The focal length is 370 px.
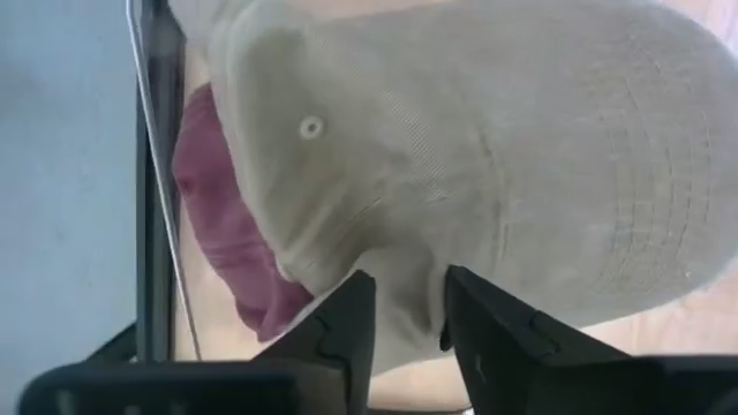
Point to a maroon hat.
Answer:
(225, 231)

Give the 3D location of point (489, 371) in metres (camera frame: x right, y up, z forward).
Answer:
(0.024, -0.033, 0.075)

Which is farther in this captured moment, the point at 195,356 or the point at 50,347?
the point at 50,347

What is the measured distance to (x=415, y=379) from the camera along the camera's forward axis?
0.315m

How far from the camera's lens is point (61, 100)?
3.340 ft

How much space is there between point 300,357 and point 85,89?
127.9 centimetres

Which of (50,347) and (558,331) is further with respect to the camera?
(50,347)

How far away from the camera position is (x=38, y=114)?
102.6cm

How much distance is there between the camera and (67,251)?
3.686ft

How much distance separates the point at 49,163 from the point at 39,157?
0.028 m

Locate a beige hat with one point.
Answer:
[484,150]

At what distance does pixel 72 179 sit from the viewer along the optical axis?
1.071 m

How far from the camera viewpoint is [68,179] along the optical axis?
1.071 m

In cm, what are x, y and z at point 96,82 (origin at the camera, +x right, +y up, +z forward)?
(-75.3, 35.1, 100.8)

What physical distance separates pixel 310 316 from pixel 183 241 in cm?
24.6

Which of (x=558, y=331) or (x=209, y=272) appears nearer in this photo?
(x=558, y=331)

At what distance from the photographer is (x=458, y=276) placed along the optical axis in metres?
0.096

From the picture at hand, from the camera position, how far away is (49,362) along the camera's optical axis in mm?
1213

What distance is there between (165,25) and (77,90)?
1.048 metres
